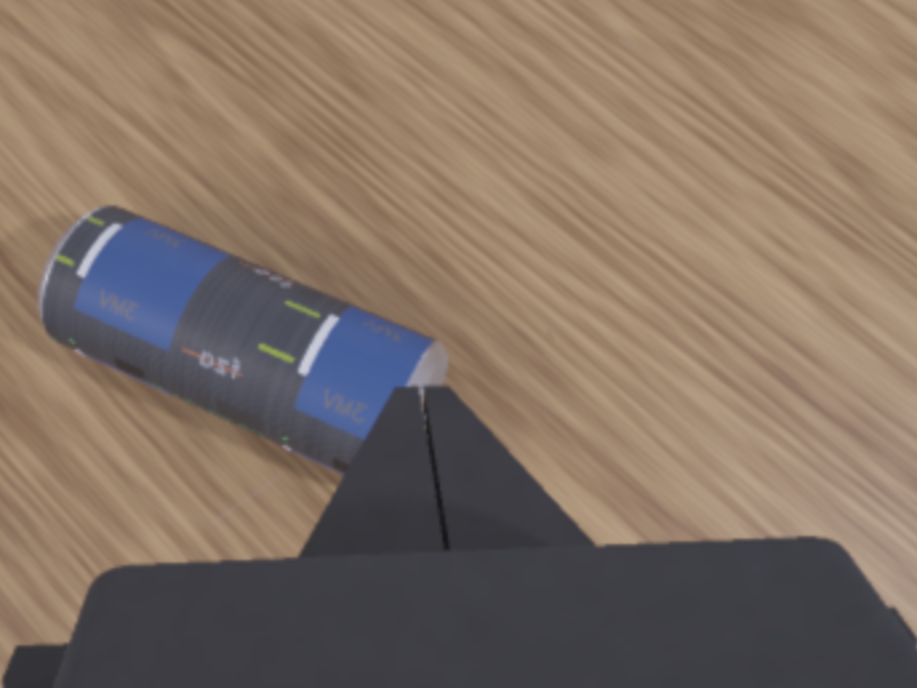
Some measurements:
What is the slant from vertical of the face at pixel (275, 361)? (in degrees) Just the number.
80
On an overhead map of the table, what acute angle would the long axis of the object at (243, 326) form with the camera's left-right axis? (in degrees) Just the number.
24
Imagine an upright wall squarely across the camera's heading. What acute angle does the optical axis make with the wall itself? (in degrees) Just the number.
14
